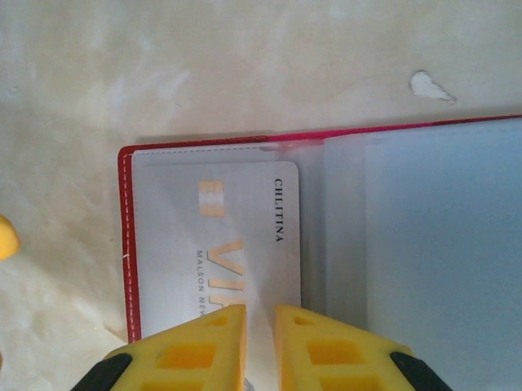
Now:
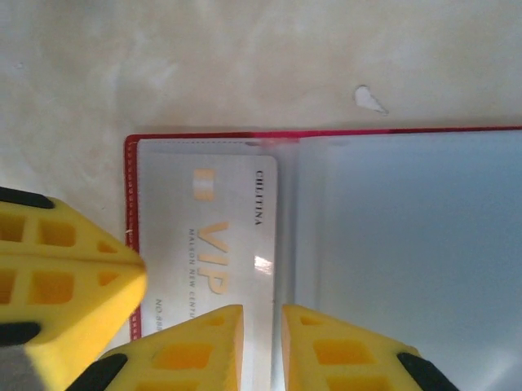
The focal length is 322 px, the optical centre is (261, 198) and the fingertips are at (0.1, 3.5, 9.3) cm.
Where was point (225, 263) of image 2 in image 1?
[241, 288]
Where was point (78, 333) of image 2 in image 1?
out of view
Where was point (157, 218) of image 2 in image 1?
[159, 240]
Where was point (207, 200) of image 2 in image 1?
[216, 216]
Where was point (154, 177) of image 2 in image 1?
[152, 192]
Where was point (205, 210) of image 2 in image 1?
[215, 228]
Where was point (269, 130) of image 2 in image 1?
[289, 132]
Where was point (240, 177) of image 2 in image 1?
[254, 188]
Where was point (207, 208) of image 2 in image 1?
[217, 225]
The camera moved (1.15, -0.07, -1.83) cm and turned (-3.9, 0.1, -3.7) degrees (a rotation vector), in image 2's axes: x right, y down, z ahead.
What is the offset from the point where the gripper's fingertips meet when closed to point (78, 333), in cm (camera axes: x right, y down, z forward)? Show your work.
Match in image 1: out of view, so can't triangulate
Depth: about 8.1 cm
Right of the camera = (x - centre x) * depth / focal length = (78 - 261) * 8.1 / 322 = -4.6 cm
Down from the camera = (y - centre y) * depth / focal length = (333 - 198) * 8.1 / 322 = 3.4 cm
From the fingertips = (right, down, depth) - fingertips = (-4.6, 3.4, 8.1) - (0.1, 3.5, 9.3) = (-4.7, -0.1, -1.2) cm
Is that point where the fingertips would close? maybe
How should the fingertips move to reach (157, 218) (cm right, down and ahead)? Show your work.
Match in image 1: (159, 240)
Lens distortion: small
Without the rotation = (159, 240) rotated by (3.9, -0.1, 3.7) degrees = (157, 211)
Disparity in y = 211 - 218 = -7 px, too small to triangulate
Depth: about 12.4 cm
Right of the camera = (x - centre x) * depth / focal length = (157 - 261) * 12.4 / 322 = -4.0 cm
Down from the camera = (y - centre y) * depth / focal length = (218 - 198) * 12.4 / 322 = 0.8 cm
From the fingertips = (right, down, depth) - fingertips = (-4.0, 0.8, 12.4) - (0.1, 3.5, 9.3) = (-4.1, -2.7, 3.1) cm
Is that point where the fingertips would close? no
